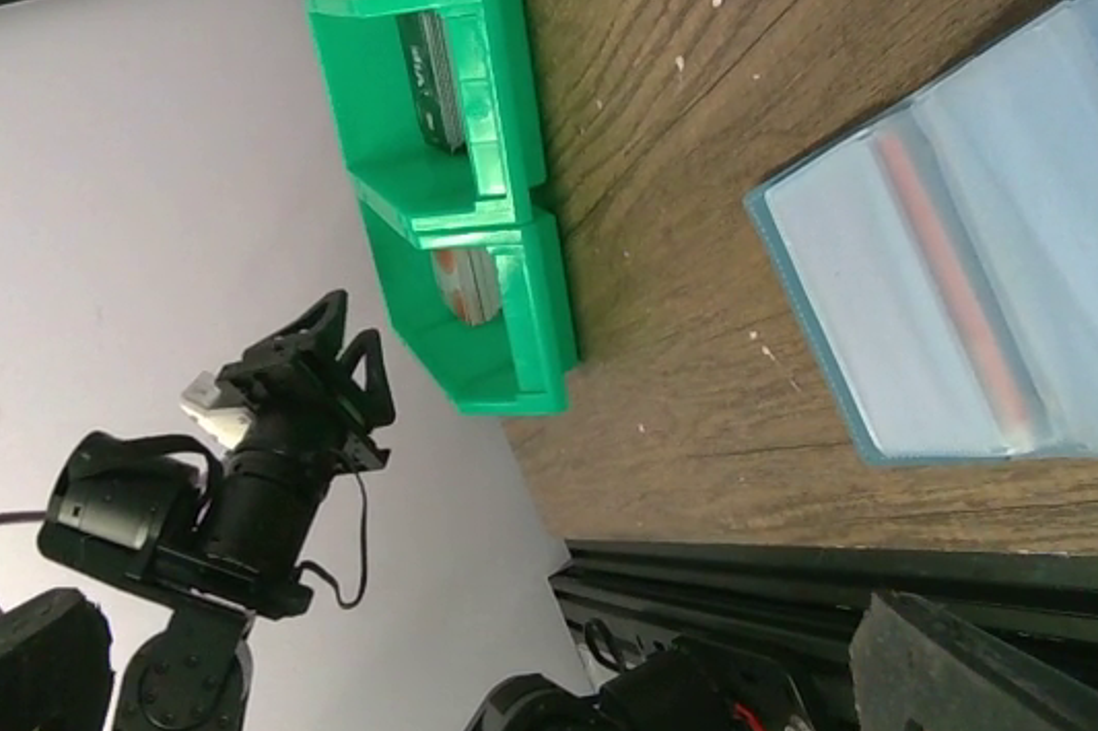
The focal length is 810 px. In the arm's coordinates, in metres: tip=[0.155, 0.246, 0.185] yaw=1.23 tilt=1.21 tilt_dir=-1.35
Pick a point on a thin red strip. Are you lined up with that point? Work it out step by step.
Thin red strip: pixel (938, 272)
Where the gripper would land, going straight down: right of the image
Error right in the image ≈ -0.055 m
Error up in the image ≈ -0.067 m
Image right, in the arm's axes = (cos(yaw), sin(yaw)) = (cos(1.23), sin(1.23)) = (0.334, 0.942)
Image up, in the arm's axes = (-sin(yaw), cos(yaw)) = (-0.942, 0.334)
Move = error right * image right + error up * image up = -0.055 * (0.334, 0.942) + (-0.067) * (-0.942, 0.334) = (0.045, -0.074) m
Target = tip + move = (0.155, 0.246) + (0.045, -0.074) = (0.200, 0.172) m
Length of the move = sqrt(0.045^2 + (-0.074)^2) = 0.087 m
Lined up (within 0.02 m)? 0.087 >= 0.02, so no
